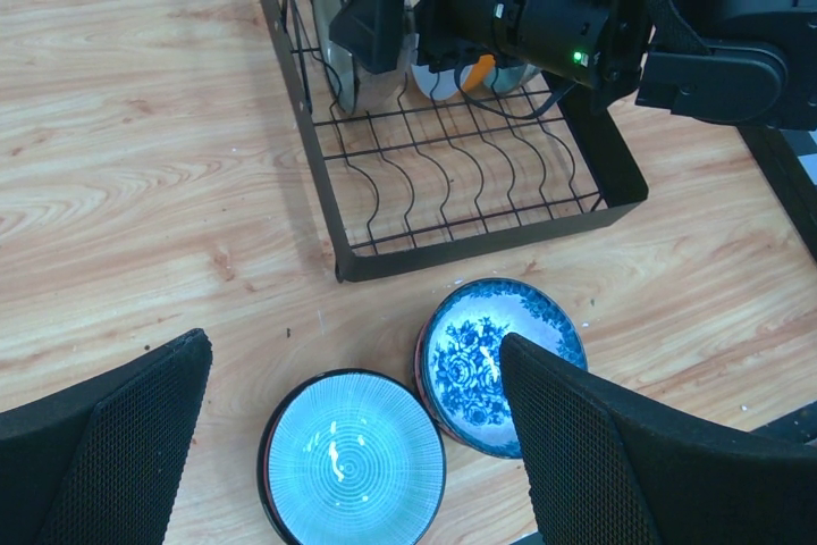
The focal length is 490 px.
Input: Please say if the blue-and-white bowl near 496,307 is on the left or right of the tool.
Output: Right, I think.
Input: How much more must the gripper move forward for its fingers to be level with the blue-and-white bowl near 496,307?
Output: About 13.5 centimetres along the axis.
